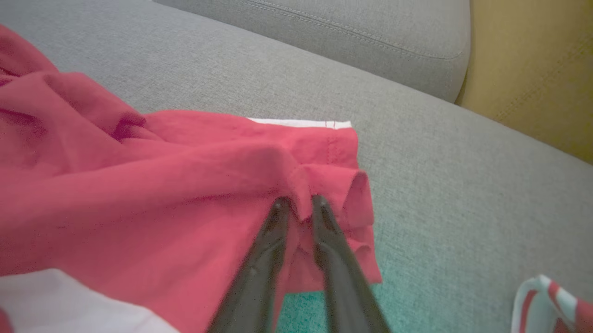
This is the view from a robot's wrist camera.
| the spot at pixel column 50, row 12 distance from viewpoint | 220 millimetres |
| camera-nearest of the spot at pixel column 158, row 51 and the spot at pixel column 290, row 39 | the spot at pixel column 158, row 51 |
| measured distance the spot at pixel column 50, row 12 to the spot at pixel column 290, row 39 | 280 millimetres |
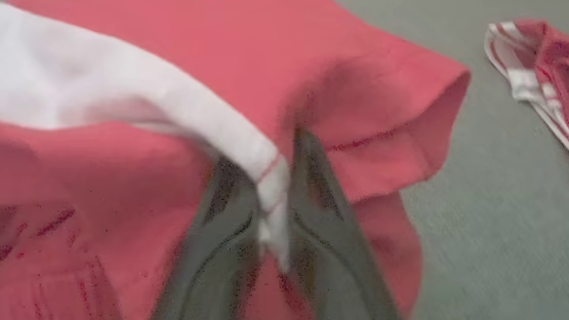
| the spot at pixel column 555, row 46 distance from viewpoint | 309 millimetres |
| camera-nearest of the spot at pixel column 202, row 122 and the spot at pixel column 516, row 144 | the spot at pixel column 202, row 122 |
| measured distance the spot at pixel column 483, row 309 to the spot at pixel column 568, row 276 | 56 millimetres |
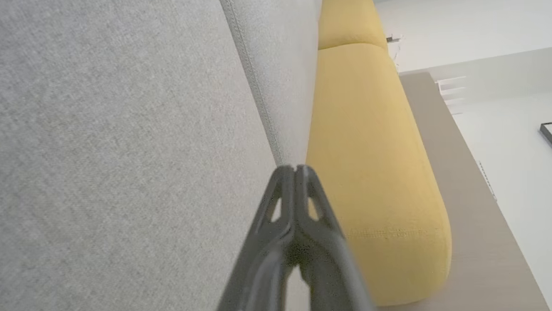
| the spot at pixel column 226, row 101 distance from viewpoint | 330 millimetres |
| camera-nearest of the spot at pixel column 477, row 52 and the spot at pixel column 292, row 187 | the spot at pixel column 292, row 187 |
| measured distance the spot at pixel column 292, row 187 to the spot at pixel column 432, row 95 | 1803 millimetres |
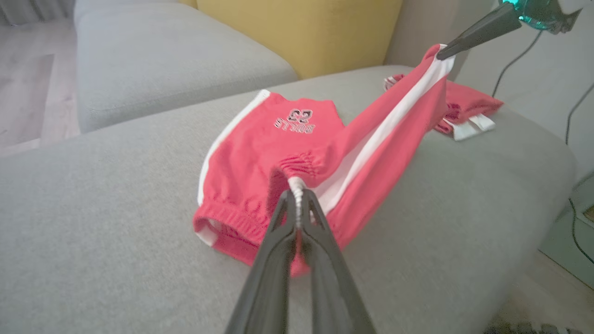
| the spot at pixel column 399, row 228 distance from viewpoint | 248 millimetres |
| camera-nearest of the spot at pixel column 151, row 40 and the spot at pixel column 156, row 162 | the spot at pixel column 156, row 162 |
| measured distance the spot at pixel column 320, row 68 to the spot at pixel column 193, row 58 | 357 millimetres |
